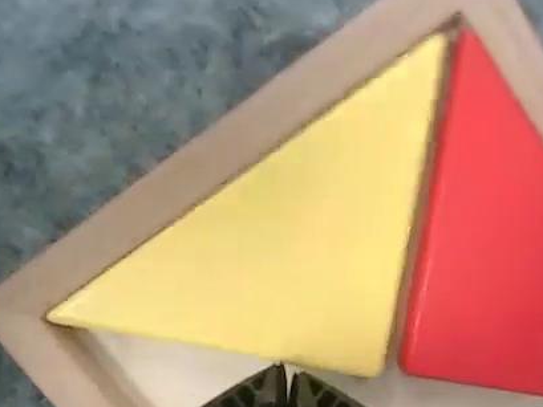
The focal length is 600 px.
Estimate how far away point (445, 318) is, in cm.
13.0
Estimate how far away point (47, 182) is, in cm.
12.9
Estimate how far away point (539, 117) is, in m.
0.124
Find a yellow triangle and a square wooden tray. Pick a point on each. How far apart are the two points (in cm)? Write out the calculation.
Yellow triangle: pixel (282, 265), depth ~ 12.9 cm
Square wooden tray: pixel (217, 161), depth ~ 12.4 cm
Gap in the image plane ~ 2.5 cm
Depth gap = 12.9 - 12.4 = 0.5 cm
Distance = sqrt(gap in the image plane**2 + depth gap**2) = sqrt(2.5**2 + 0.5**2) = 2.5 cm
